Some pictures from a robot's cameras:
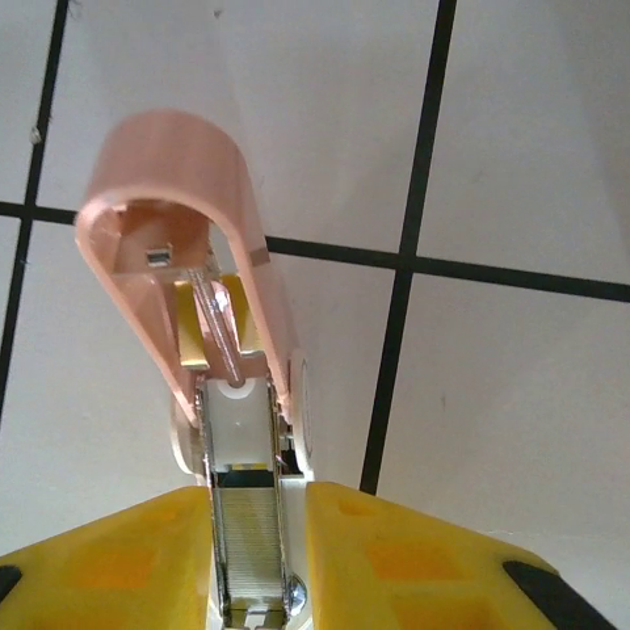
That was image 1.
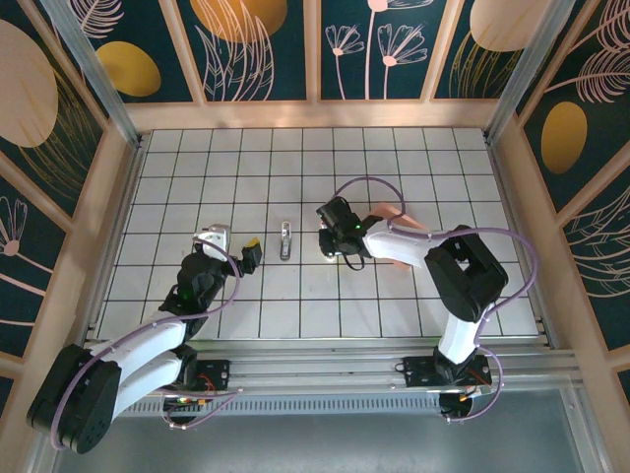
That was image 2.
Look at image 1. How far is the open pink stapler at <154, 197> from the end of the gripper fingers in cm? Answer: Looks like 6.0 cm.
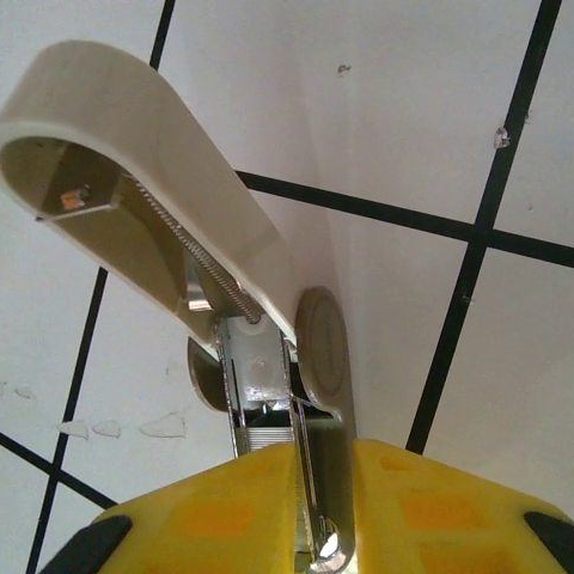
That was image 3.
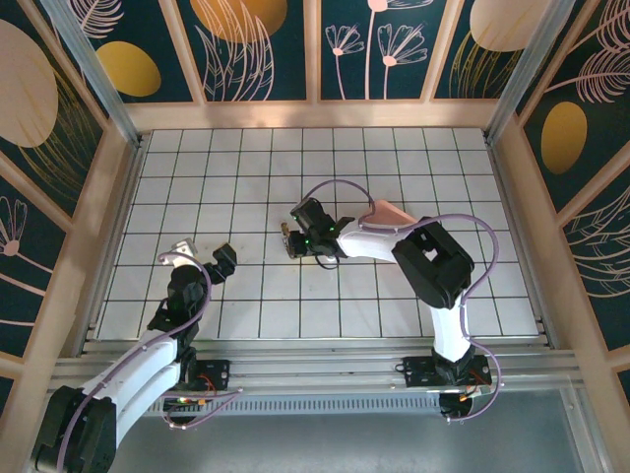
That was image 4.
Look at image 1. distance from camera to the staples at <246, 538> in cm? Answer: Roughly 10.9 cm.
